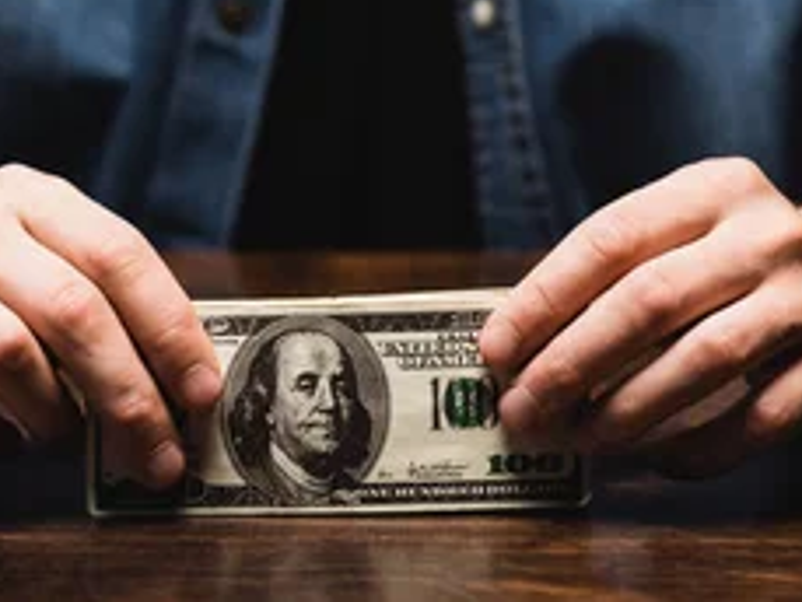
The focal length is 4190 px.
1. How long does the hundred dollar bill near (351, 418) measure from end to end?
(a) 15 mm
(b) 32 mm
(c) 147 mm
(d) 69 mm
c
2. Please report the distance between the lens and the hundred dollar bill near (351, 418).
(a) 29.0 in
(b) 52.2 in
b
